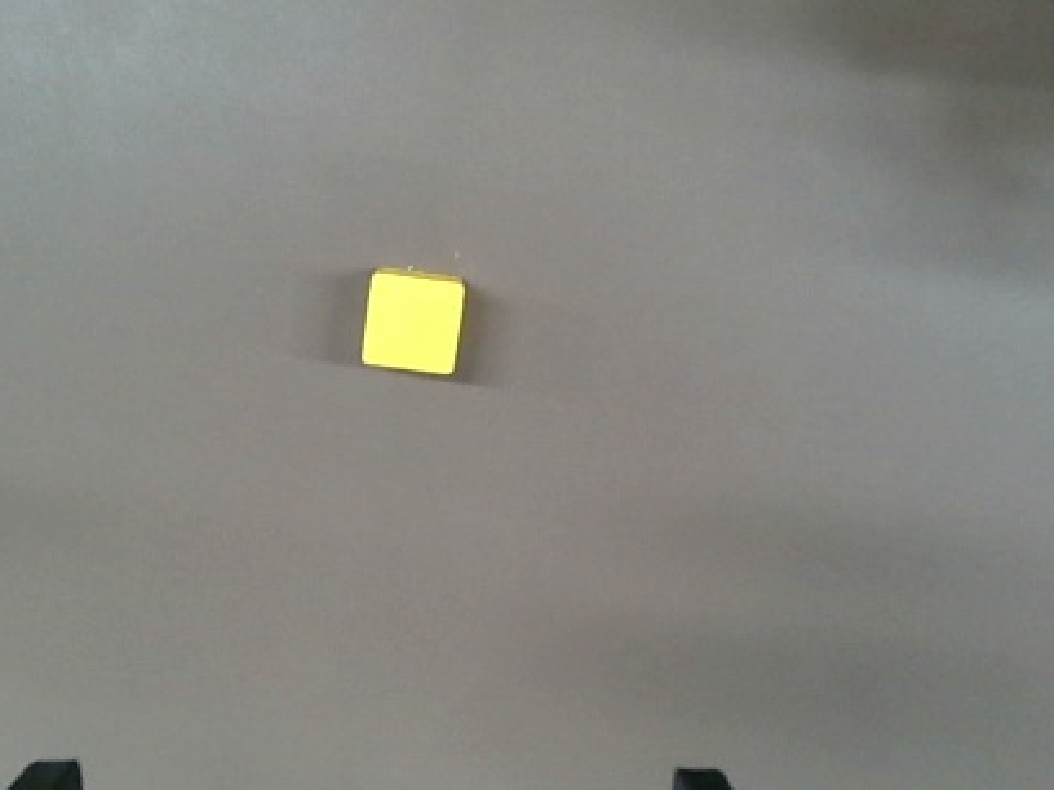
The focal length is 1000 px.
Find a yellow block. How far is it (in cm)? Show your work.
Position in the image: (414, 308)
Edges: (406, 370), (421, 271)
Size in pixels = √((421 - 406)² + (370 - 271)²) = 100 px
Physical size ≈ 5.3 cm
Distance from the camera = focal length · physical size / size in pixels = 1000 · 5.3 / 100 = 53.0 cm
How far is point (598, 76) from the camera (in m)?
0.548
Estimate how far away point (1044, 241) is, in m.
0.557
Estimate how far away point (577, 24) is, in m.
0.543
